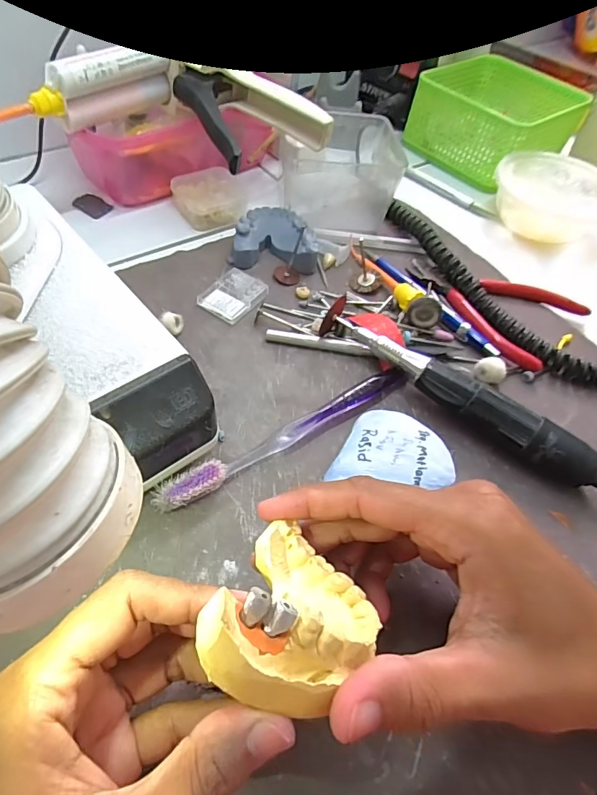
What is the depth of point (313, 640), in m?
0.144
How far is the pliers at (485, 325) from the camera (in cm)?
35.5
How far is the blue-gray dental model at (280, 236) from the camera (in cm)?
36.8
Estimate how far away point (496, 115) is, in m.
0.449
